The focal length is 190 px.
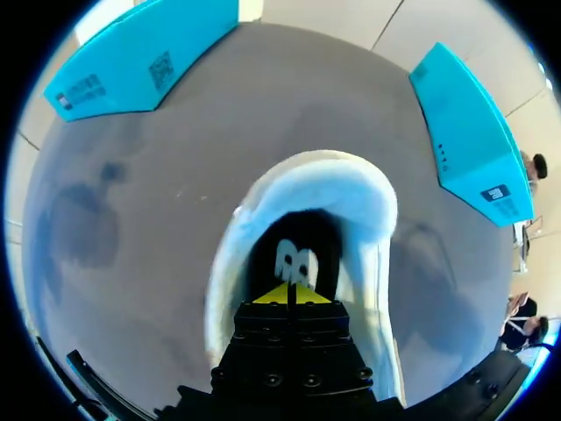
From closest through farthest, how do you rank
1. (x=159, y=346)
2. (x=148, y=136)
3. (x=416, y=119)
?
(x=159, y=346) < (x=148, y=136) < (x=416, y=119)

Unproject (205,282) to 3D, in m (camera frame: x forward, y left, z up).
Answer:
(0.139, 0.075, -0.058)

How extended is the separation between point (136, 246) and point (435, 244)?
34.7cm

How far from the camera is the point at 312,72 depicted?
21.0 centimetres

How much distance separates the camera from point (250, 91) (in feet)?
0.601

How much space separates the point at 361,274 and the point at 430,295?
19.0 centimetres

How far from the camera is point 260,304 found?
0.081 m

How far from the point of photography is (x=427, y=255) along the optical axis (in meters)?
0.184

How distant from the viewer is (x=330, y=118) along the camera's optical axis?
0.635 ft

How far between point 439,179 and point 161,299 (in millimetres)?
382

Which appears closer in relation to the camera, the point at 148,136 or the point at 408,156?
the point at 148,136

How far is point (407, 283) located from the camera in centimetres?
17.2

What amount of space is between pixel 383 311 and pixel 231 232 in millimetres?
78

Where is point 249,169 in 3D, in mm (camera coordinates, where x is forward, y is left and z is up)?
(164, 40, 43)

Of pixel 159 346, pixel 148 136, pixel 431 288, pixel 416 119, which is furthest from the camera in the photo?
pixel 416 119

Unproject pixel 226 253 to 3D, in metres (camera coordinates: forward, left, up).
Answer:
(0.066, 0.025, -0.014)

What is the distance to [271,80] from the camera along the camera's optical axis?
0.193 metres

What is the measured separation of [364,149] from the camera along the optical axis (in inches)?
7.60

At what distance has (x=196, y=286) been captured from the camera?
0.448 ft

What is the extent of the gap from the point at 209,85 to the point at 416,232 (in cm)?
31.8

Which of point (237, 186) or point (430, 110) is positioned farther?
point (430, 110)

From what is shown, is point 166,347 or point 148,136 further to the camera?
point 148,136

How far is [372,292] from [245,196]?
12.6 centimetres
